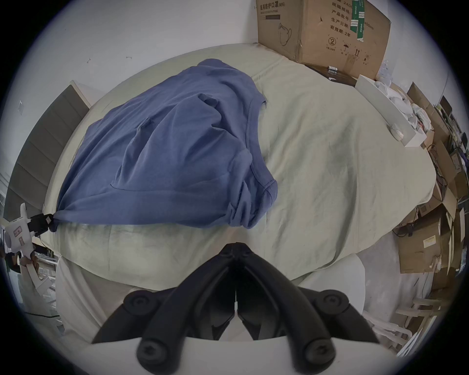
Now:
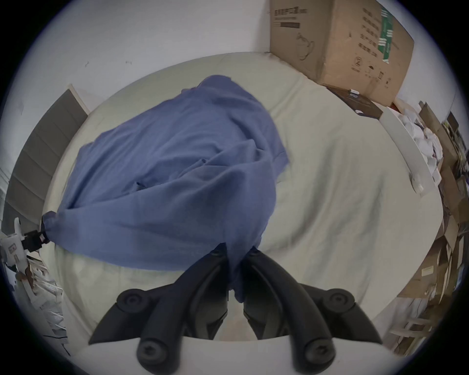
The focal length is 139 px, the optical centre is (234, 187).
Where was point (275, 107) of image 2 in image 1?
[256, 74]
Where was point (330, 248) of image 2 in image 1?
[303, 148]
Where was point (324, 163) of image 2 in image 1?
[293, 102]
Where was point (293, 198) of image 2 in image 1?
[267, 118]
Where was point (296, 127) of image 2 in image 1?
[271, 84]
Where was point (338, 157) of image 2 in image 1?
[306, 100]
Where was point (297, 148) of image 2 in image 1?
[270, 94]
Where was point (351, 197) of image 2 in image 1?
[318, 121]
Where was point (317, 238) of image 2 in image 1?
[289, 141]
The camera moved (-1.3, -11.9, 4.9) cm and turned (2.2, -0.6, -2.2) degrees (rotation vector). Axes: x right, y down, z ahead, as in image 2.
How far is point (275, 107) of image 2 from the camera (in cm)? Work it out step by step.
Match in image 1: (256, 74)
Lens distortion: too large to triangulate
Estimated depth ≈ 24.9 cm
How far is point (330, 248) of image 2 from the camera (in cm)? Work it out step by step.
Match in image 1: (303, 148)
Lens distortion: too large to triangulate
Estimated depth ≈ 13.1 cm
